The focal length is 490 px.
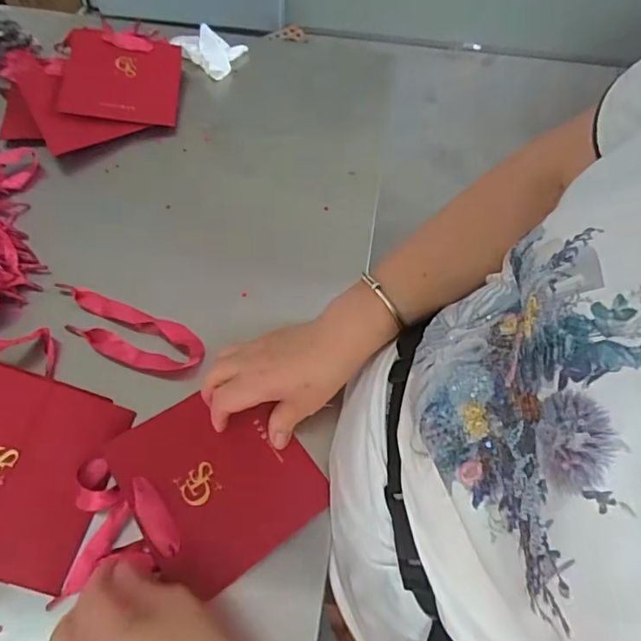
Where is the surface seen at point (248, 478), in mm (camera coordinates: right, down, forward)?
(-61, 126, 417)

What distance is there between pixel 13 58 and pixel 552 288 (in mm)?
740

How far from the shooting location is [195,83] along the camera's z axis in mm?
640

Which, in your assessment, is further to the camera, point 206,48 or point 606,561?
point 206,48

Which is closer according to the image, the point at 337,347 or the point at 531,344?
the point at 531,344

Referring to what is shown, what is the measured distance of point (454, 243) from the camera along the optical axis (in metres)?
0.38

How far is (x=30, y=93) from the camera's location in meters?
0.57

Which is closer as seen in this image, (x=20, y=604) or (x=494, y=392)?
(x=494, y=392)

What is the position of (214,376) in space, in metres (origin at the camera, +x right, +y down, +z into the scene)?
(-0.091, 0.045, 0.420)

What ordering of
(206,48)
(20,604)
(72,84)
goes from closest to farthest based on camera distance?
(20,604) < (72,84) < (206,48)

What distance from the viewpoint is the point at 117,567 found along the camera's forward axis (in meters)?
0.33

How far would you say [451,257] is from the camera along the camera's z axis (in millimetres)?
377

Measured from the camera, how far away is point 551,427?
0.21 m

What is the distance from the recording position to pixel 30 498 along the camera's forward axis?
0.39 m

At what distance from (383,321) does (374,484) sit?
0.12 metres

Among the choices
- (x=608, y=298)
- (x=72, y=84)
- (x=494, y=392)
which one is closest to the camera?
(x=608, y=298)

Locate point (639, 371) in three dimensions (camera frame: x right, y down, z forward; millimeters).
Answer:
(113, 17, 191)

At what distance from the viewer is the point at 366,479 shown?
35.6cm

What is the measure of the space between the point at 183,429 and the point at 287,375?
111 mm

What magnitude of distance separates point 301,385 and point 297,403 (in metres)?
0.02

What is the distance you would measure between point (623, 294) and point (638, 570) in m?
0.09

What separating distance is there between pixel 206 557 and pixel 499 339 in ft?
0.85

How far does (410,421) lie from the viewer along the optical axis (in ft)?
1.02
